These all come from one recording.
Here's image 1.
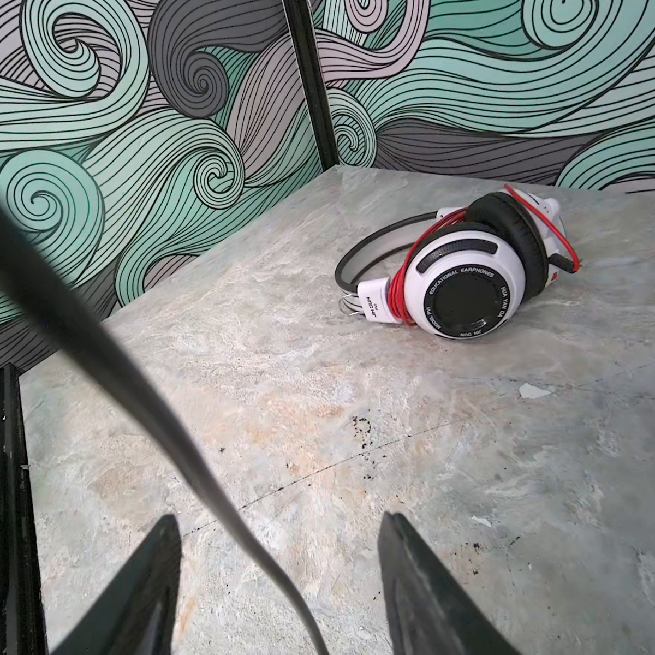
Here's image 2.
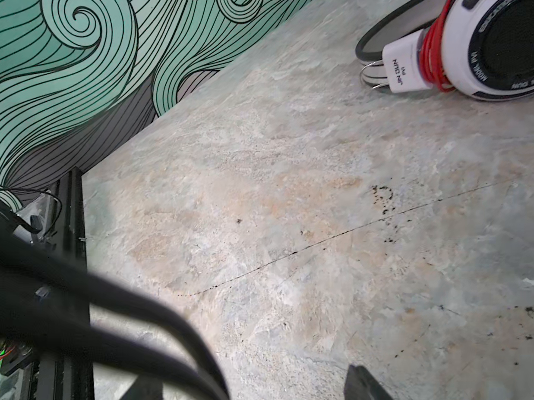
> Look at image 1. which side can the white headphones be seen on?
right
